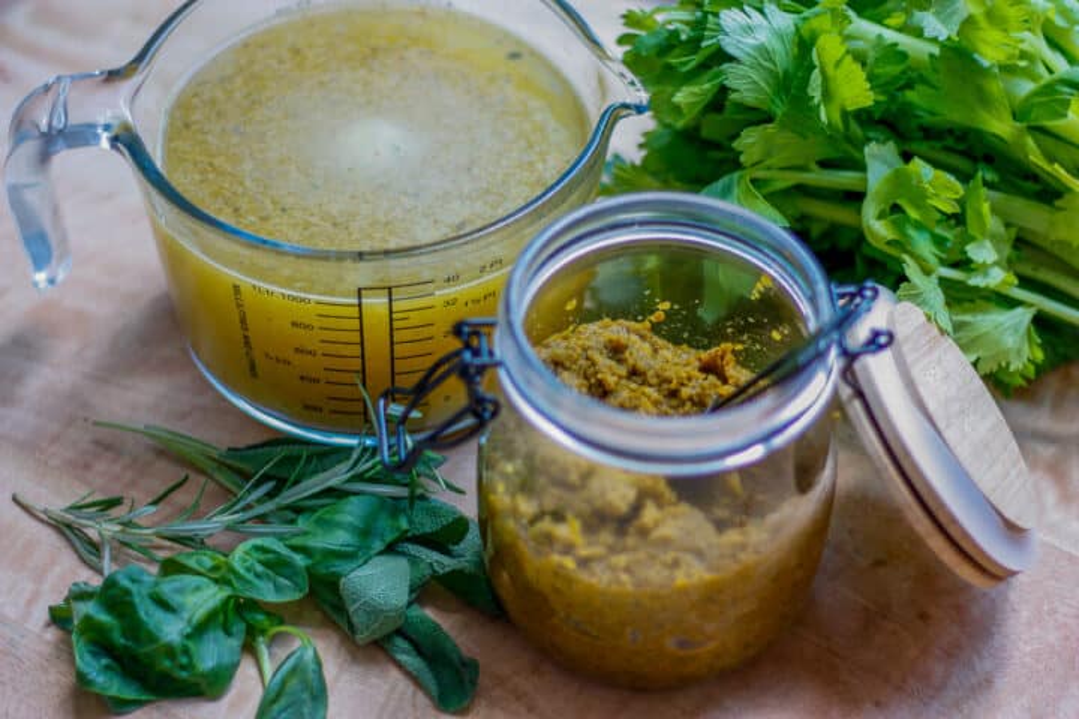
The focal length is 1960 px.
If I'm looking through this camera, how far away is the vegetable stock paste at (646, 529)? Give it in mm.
519 millimetres.
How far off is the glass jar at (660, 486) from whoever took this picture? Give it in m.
0.520 metres.
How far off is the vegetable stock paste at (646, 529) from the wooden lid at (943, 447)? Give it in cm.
9.7 centimetres.
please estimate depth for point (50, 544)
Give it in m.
0.609 metres.
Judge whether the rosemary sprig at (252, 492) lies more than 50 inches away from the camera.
No.
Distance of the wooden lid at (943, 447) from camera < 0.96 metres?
Yes.
